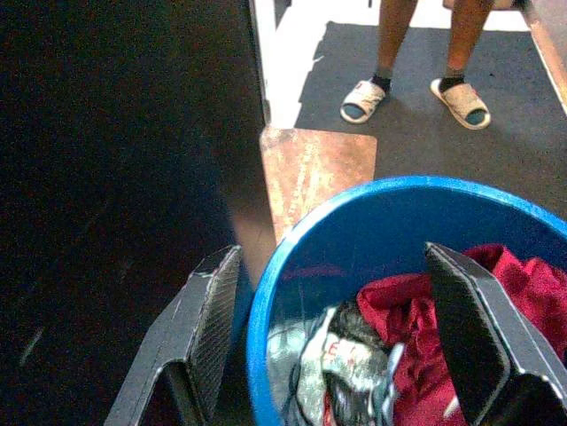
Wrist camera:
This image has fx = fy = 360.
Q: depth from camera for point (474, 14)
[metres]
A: About 1.059 m.
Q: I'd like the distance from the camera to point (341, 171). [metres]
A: Its depth is about 1.113 m.
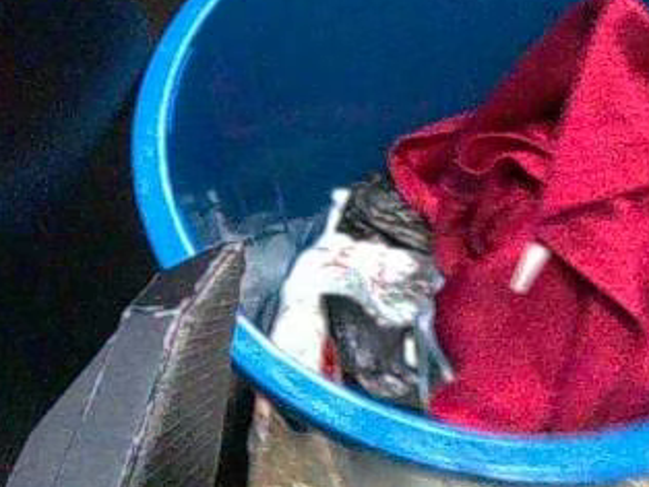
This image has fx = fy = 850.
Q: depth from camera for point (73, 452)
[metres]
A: About 0.076 m.
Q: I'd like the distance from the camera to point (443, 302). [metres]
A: Its depth is about 0.437 m.
